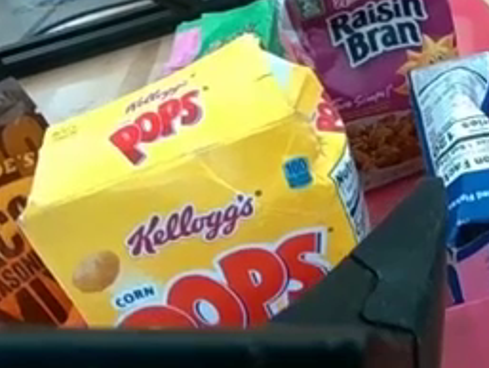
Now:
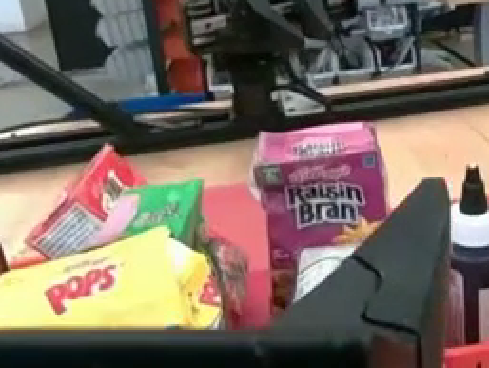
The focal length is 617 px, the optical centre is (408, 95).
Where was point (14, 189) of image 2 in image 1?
[74, 79]
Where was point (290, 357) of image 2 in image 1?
on the gripper
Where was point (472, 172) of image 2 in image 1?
out of view
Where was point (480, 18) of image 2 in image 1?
out of view
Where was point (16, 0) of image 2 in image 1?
out of view
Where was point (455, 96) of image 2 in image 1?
out of view
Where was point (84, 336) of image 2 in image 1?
on the gripper
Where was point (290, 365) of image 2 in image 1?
on the gripper
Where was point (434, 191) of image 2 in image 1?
on the gripper
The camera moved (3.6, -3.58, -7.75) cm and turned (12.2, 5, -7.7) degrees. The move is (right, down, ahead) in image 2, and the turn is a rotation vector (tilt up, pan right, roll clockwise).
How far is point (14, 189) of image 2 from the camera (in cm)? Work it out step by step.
In image 1: (74, 79)
Lens distortion: small
Without the rotation = (74, 79) rotated by (-12.2, -5, 7.7) degrees = (-6, 162)
Shift in y = 162 - 189 = -27 px
Pixels from centre = 162 - 95 = 67 px
Depth = (focal length × move down - pixels from centre × move ahead) / shift = (617 × (-3.58) - 67 × (-7.75)) / (-27) = (-2208.86 - (-519.25)) / (-27) = -1689.61 / (-27) = 62.6 cm
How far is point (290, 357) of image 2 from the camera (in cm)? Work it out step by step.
In image 1: it moves with the camera, so can't triangulate
Estimated depth ≈ 3.5 cm
